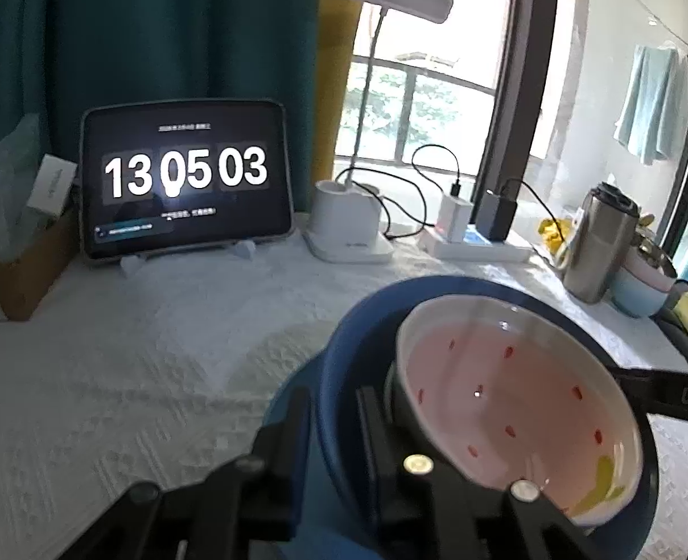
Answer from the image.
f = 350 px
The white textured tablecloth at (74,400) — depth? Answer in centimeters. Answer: Around 17.9 cm
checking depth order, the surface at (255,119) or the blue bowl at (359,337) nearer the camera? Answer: The blue bowl at (359,337)
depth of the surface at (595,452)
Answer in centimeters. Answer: Around 11.0 cm
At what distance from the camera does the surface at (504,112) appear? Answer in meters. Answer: Around 0.556 m
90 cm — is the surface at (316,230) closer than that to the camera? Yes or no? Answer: Yes
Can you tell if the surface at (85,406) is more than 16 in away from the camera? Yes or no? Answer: No
